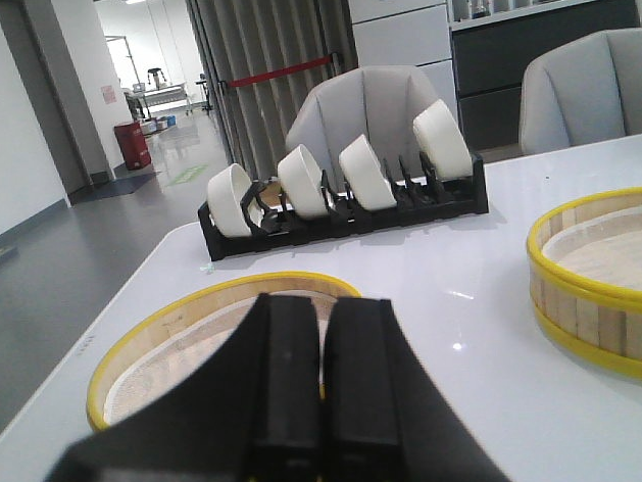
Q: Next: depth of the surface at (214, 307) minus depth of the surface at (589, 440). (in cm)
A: About 17.8 cm further away.
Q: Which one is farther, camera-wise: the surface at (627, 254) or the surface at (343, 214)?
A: the surface at (343, 214)
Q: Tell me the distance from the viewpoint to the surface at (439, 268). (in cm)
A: I'd say 57.2 cm.
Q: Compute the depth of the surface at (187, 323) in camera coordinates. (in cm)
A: Somewhere near 48.8 cm.
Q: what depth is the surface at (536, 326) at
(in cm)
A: The depth is 43.8 cm.
